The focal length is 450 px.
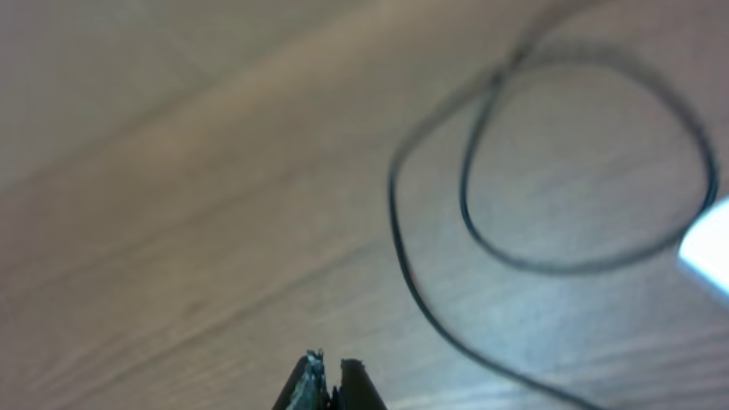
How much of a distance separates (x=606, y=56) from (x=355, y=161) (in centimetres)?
20.8

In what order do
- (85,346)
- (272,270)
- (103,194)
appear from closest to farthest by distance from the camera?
1. (272,270)
2. (85,346)
3. (103,194)

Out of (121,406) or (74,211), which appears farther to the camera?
(74,211)

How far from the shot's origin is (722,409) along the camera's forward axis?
250mm

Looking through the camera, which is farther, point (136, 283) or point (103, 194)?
point (103, 194)

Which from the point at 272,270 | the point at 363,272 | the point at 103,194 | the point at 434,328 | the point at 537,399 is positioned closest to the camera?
the point at 537,399

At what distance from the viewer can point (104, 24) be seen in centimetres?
42.4

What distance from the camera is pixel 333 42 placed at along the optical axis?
0.458 meters

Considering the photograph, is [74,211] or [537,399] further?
[74,211]

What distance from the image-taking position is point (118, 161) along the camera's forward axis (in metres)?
0.520

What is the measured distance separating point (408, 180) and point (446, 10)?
0.560 feet

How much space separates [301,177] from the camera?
410 millimetres

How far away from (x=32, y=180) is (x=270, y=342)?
0.449 m

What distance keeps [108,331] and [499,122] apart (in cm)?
41.4

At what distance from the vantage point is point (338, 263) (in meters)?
0.364

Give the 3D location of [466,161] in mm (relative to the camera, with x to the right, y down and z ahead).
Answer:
(79, -34, 357)

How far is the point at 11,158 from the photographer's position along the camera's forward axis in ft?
1.774

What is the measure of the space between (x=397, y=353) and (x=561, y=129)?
0.203 meters

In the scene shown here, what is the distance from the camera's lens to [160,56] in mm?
468

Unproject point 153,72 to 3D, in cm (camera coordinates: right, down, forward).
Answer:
(-23.3, -14.6, 48.3)

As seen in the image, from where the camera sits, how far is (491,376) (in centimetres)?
29.5

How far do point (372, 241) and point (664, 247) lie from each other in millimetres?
195

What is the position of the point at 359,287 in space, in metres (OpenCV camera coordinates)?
(-0.004, 0.065, 0.351)
